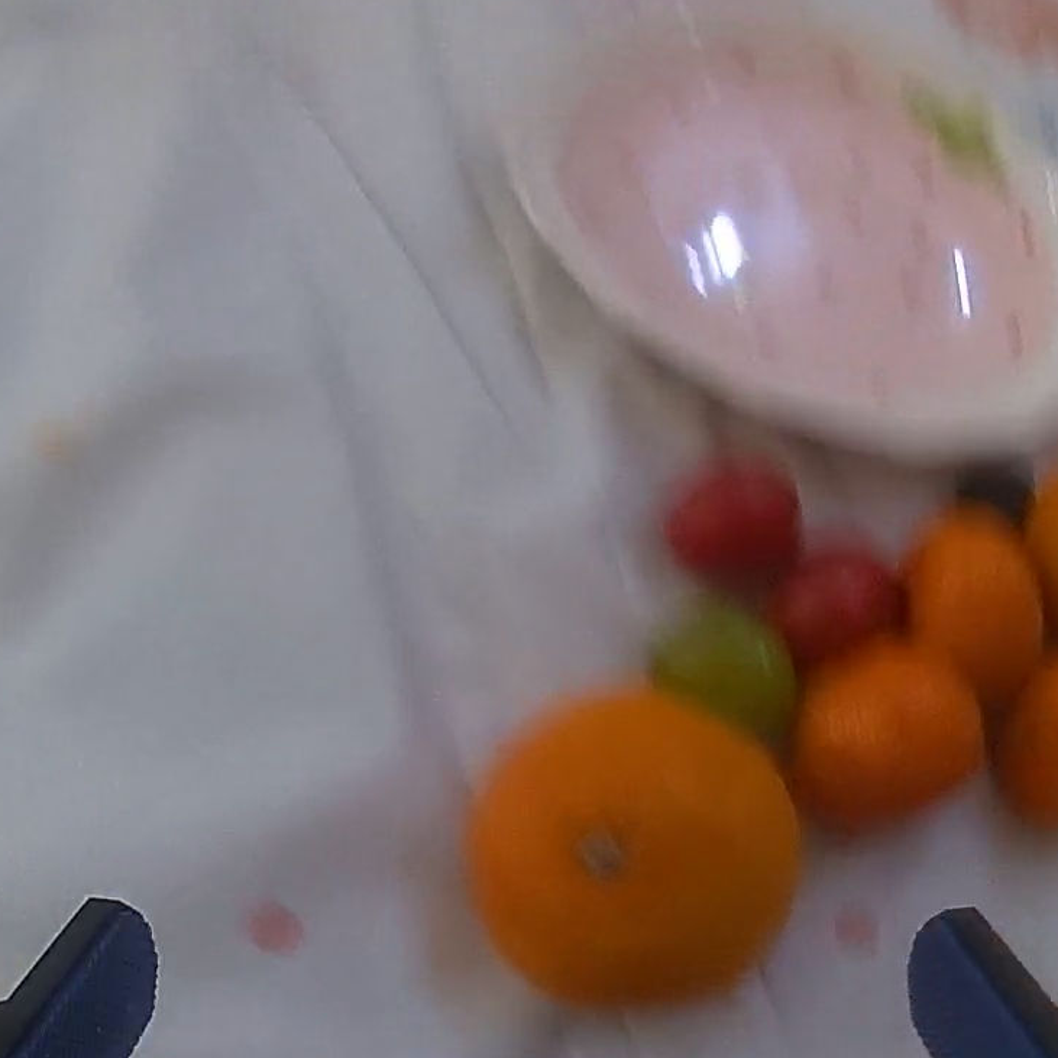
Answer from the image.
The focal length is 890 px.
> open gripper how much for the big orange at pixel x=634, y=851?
About 0.062 m across.
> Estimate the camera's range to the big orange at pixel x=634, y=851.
I'd say 0.146 m.
